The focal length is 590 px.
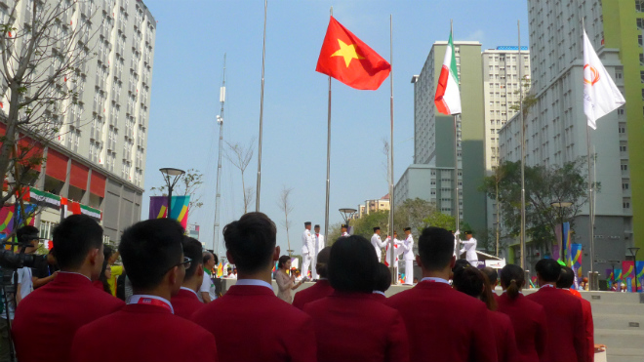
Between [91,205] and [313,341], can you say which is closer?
[313,341]

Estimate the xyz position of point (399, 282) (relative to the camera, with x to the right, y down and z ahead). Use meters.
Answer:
(3.16, 4.14, 24.22)

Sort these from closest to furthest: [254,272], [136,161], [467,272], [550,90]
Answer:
[254,272], [467,272], [136,161], [550,90]

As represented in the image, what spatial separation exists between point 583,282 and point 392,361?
25060mm

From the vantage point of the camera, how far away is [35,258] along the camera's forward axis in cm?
382

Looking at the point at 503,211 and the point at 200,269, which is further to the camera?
the point at 503,211

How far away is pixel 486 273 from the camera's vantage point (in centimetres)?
409

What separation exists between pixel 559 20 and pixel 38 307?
70.0 metres

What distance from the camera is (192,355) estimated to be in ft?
6.66

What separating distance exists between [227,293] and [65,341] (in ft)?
3.10

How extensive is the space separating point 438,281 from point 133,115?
164 ft

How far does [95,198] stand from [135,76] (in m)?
12.8

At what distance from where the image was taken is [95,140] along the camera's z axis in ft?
139

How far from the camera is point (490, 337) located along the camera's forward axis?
3.05 metres

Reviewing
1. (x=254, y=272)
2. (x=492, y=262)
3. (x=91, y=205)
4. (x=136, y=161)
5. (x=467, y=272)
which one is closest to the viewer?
(x=254, y=272)

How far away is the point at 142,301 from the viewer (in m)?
2.18

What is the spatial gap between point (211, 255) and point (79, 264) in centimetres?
363

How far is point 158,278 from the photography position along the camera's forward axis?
2244 mm

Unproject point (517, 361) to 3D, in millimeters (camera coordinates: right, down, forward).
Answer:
(1149, 1060, 3490)

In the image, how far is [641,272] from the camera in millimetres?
32312

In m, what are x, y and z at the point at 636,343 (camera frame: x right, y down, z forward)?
(7.07, 3.66, 13.36)

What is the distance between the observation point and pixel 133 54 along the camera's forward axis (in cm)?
4978

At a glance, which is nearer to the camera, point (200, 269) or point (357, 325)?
point (357, 325)
